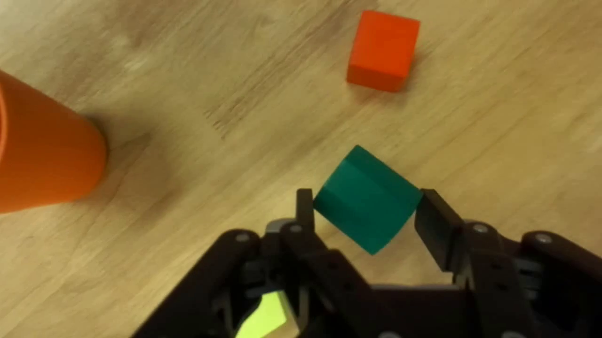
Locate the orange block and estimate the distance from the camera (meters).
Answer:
(383, 49), 0.185 meters

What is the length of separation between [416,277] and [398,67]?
0.398ft

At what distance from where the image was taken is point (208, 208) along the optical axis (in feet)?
0.707

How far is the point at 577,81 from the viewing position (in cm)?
20.5

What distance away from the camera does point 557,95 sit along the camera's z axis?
8.08 inches

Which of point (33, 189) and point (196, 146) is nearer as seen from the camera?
point (33, 189)

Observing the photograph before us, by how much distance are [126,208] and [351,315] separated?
189mm

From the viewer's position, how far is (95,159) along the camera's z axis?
20.6cm

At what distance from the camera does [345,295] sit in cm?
8.4

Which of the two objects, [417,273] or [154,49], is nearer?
[417,273]

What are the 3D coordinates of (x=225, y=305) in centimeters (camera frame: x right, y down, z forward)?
(-2.1, 3.6, 9.3)

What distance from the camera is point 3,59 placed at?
23.3 cm

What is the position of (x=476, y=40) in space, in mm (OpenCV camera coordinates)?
(106, -80, 211)

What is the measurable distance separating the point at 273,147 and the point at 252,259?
0.371 ft

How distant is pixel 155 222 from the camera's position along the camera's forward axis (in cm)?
21.7

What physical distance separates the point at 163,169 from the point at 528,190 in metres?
0.222

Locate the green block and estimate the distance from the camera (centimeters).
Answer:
(369, 204), 15.9 centimeters

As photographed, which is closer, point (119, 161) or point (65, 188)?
point (65, 188)

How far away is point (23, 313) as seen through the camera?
21.9 centimetres
